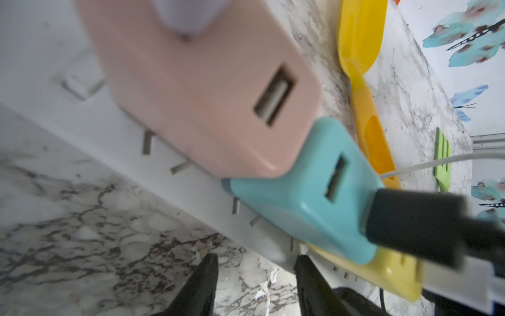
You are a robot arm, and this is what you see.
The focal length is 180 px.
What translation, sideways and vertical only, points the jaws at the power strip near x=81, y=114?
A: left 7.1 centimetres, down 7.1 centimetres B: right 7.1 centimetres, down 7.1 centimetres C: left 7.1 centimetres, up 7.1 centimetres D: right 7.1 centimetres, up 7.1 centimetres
C
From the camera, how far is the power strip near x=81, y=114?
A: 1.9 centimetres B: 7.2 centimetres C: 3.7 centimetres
B
